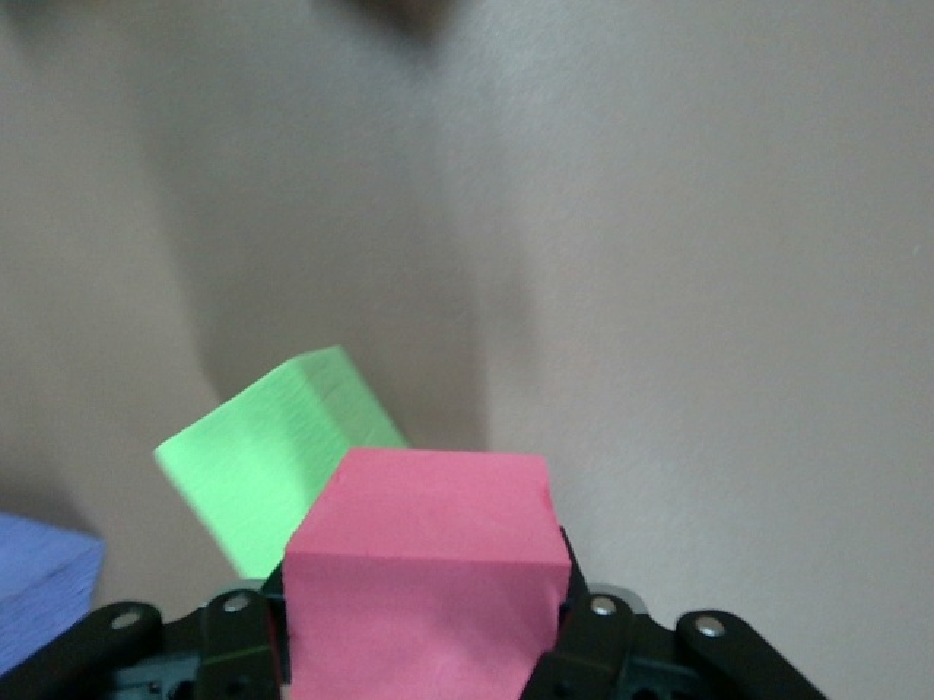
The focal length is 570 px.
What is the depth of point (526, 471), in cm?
16.1
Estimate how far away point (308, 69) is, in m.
0.233
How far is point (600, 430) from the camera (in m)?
0.242
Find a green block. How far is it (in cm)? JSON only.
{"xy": [254, 463], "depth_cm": 18.7}
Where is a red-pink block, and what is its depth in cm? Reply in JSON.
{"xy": [426, 569], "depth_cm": 11.4}
